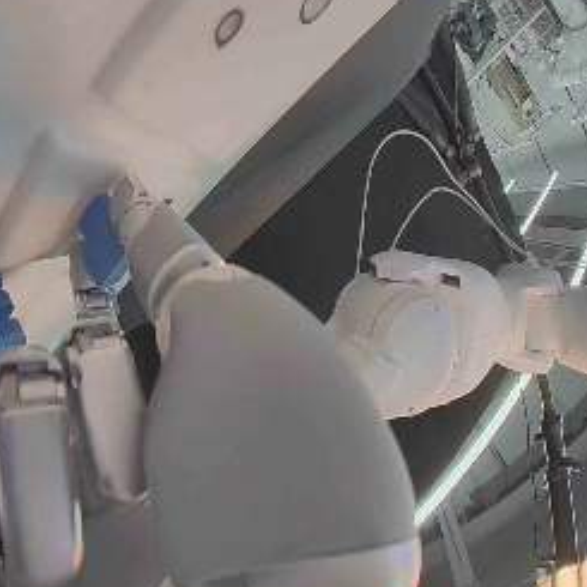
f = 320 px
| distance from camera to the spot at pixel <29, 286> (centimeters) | 13 |
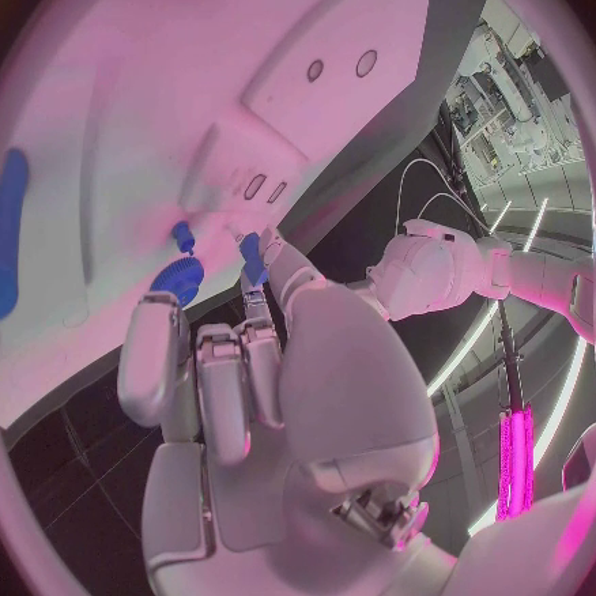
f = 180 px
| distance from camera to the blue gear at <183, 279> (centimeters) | 16 |
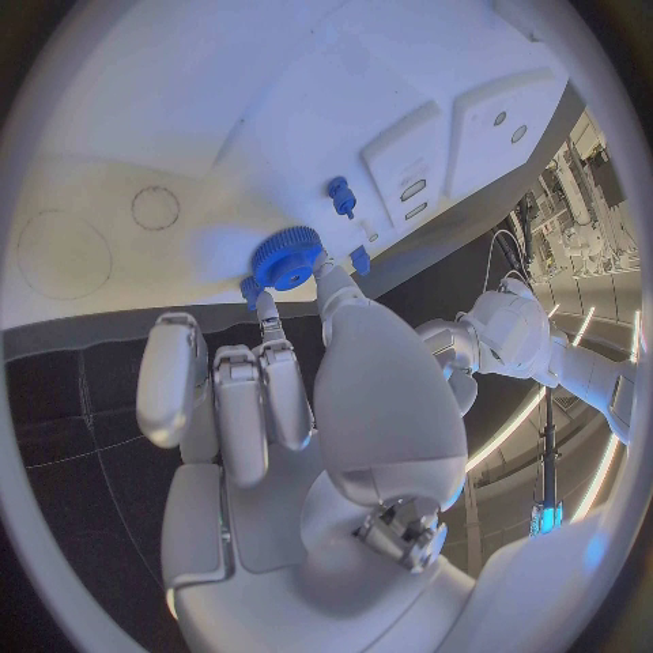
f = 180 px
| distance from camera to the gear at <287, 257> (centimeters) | 13 |
